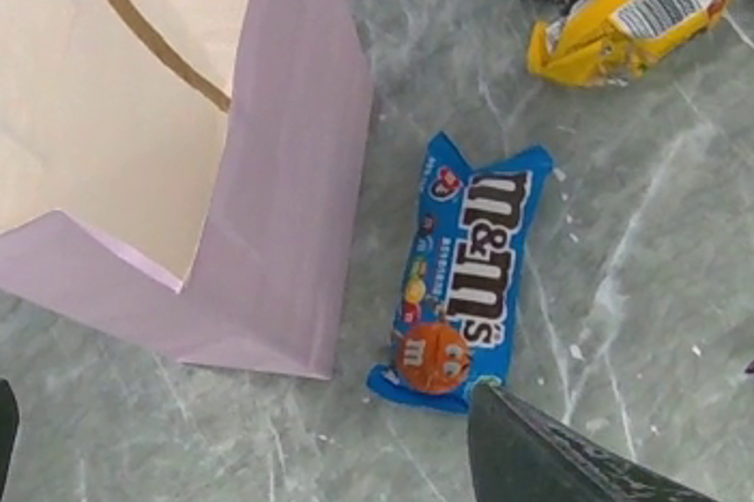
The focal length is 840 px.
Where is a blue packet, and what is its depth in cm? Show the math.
Location: (460, 284)
Opposite edges: (431, 405), (483, 168)
Size in the image = √((483 - 431)² + (405 - 168)²) = 243 px
Real size ≈ 10.8 cm
Distance = focal length · real size / size in the image = 840 · 10.8 / 243 = 37.3 cm
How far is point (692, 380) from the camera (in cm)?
35.5
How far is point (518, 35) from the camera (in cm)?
40.6
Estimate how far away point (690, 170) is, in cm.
37.2
